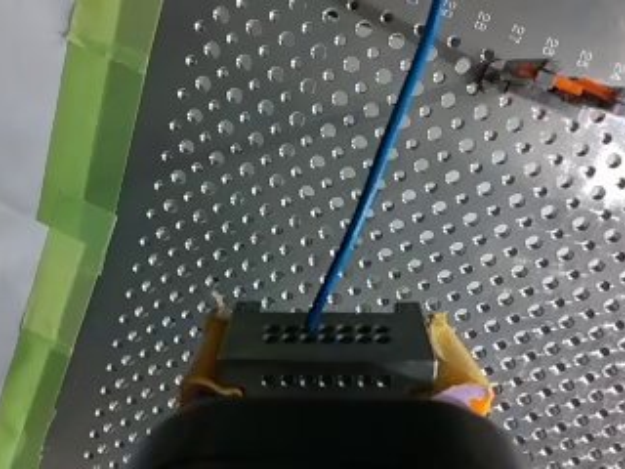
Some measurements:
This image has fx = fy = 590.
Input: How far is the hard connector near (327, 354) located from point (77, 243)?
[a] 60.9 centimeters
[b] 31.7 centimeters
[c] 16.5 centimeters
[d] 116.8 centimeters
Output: [b] 31.7 centimeters
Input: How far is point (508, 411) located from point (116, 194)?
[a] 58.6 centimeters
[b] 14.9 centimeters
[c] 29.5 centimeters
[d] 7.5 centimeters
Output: [c] 29.5 centimeters
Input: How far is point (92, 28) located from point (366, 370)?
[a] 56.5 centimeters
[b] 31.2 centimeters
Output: [b] 31.2 centimeters
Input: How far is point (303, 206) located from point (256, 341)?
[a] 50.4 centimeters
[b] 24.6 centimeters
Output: [b] 24.6 centimeters
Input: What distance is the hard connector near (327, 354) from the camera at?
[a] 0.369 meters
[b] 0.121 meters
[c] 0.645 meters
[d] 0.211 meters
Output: [b] 0.121 meters
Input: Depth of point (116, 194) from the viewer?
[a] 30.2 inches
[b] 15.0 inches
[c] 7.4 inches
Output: [b] 15.0 inches
